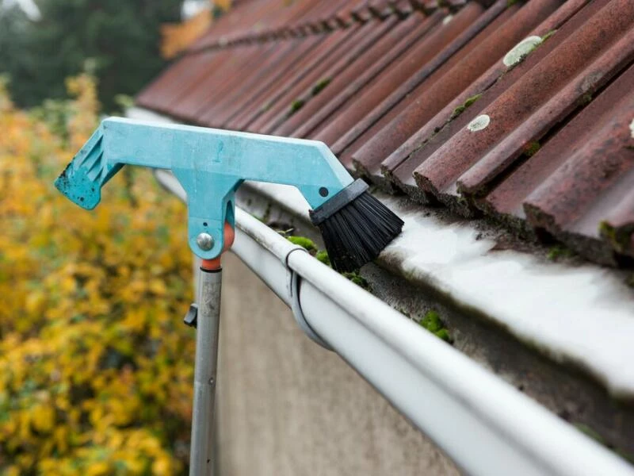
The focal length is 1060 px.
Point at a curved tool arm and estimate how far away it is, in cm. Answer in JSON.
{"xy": [203, 167], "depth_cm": 103.9}
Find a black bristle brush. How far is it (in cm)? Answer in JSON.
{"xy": [355, 227], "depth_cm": 101.6}
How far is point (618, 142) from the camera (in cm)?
86.8
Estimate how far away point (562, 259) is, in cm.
84.8
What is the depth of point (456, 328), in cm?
88.6
